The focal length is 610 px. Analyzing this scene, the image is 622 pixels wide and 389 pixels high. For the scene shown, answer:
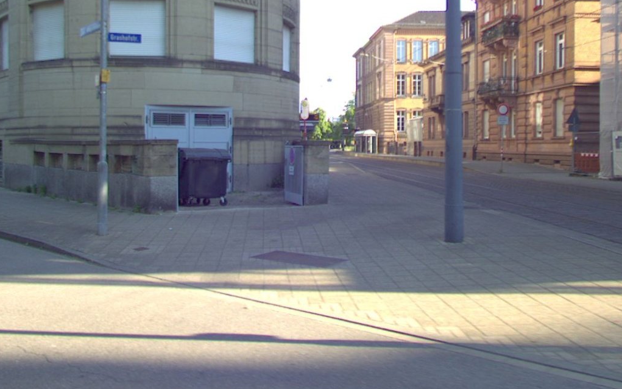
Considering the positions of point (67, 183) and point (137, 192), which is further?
point (67, 183)

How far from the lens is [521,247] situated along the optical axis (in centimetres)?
900

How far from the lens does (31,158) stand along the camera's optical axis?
58.1 feet

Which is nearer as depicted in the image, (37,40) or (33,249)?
(33,249)

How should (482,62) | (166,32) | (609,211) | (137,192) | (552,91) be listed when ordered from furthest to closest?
(482,62), (552,91), (166,32), (609,211), (137,192)

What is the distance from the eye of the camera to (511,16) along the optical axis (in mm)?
37582

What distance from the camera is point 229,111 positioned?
18774 mm

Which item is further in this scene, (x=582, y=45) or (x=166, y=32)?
(x=582, y=45)

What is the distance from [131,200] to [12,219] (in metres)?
2.56

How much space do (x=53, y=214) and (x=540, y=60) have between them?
3057 cm

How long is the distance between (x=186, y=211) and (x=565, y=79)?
25.6 meters

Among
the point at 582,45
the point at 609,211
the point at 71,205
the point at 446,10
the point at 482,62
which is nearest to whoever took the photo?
the point at 446,10

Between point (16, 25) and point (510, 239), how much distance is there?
54.3 ft

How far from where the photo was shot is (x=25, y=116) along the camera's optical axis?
18662 millimetres

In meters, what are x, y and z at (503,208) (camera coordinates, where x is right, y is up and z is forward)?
(4.49, -0.30, 14.36)

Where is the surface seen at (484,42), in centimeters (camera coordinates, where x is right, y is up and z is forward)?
(1175, 1002, 4070)

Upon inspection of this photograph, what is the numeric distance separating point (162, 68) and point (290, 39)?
6.34m

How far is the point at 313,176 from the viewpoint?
14004mm

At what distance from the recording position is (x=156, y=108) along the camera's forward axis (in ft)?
58.5

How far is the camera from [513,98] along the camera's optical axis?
1505 inches

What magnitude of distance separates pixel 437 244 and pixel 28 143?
46.4ft

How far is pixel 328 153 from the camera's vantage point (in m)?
14.1

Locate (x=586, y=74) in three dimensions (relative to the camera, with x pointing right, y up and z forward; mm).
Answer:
(14381, 6108, 31621)
